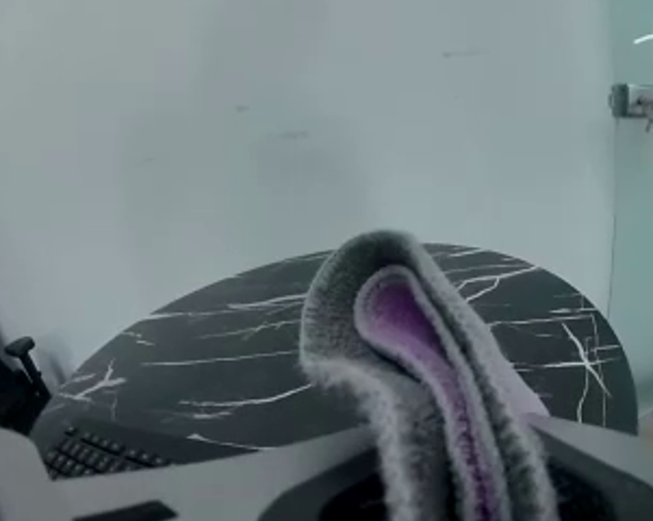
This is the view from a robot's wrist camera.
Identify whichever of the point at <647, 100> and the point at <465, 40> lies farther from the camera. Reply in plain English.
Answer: The point at <465, 40>, it's more distant.
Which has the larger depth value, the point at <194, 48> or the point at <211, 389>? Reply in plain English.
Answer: The point at <194, 48>, I'd say.
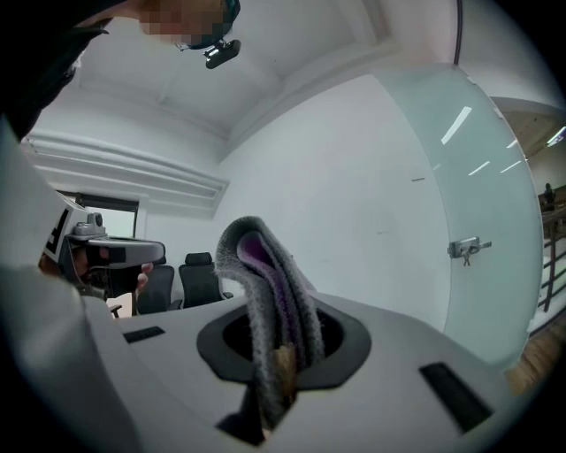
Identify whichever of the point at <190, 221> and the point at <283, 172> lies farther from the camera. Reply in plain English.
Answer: The point at <190, 221>, it's more distant.
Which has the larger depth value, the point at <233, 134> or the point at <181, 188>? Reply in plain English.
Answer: The point at <233, 134>, I'd say.
